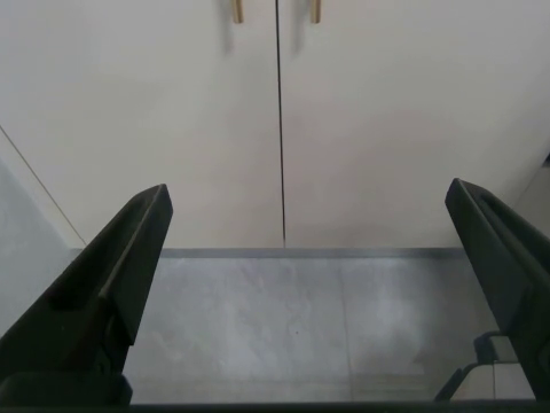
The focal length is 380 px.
(1) Where along the depth axis is pixel [95, 172], counting from the camera, in centimeters?
Solution: Approximately 56.2 centimetres.
(2) Where along the depth axis is the floor near [284, 310], counting from the camera, in centimeters?
Solution: Approximately 73.9 centimetres.
(3) Where along the depth axis is the doors near [399, 126], counting from the camera, in centimeters?
Solution: Approximately 50.4 centimetres.
(4) Where along the depth axis is pixel [523, 166], counting from the camera, in centimeters?
Solution: Approximately 56.2 centimetres.
(5) Where along the depth axis is pixel [6, 60], counting from the camera, in centimeters?
Solution: Approximately 43.1 centimetres.
